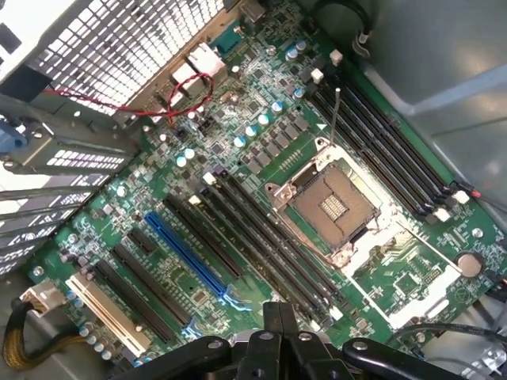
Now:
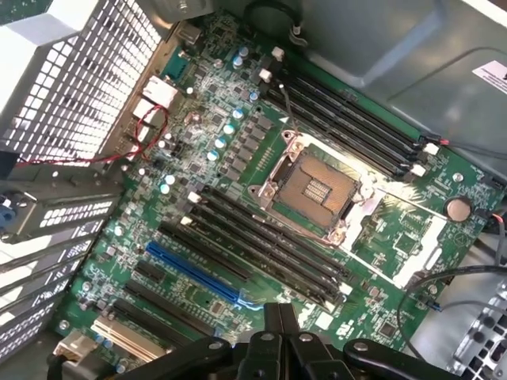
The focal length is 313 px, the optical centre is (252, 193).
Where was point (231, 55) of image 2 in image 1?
[287, 45]
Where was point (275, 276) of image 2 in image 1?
[269, 281]
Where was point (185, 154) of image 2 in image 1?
[212, 133]
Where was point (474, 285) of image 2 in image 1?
[461, 344]
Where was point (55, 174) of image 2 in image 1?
[76, 114]
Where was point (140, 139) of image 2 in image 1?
[171, 104]
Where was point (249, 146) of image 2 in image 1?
[279, 142]
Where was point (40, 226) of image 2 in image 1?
[48, 163]
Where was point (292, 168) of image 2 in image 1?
[316, 177]
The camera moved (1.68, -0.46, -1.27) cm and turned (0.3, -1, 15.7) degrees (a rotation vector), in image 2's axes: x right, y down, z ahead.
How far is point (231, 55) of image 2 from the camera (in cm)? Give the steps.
In image 1: (287, 45)
Lens distortion: small
Corrected for the turn = (287, 45) rotated by (-0.3, 1, -15.7) degrees = (251, 42)
Shift in x = 251 − 231 = 20 px
Pixels from centre = 251 − 252 = -1 px
Depth = (focal length × move right − pixels from centre × move ahead) ÷ shift = (313 × 1.68 − (-1) × (-1.27)) ÷ 20 = (525.84 − 1.27) ÷ 20 = 524.57 ÷ 20 = 26.2 cm
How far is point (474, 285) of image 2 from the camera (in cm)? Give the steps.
In image 1: (461, 344)
Lens distortion: small
Corrected for the turn = (461, 344) rotated by (-0.3, 1, -15.7) degrees = (503, 284)
Shift in x = 503 − 474 = 29 px
Pixels from centre = 503 − 252 = 251 px
Depth = (focal length × move right − pixels from centre × move ahead) ÷ shift = (313 × 1.68 − 251 × (-1.27)) ÷ 29 = (525.84 − (-318.77)) ÷ 29 = 844.61 ÷ 29 = 29.1 cm
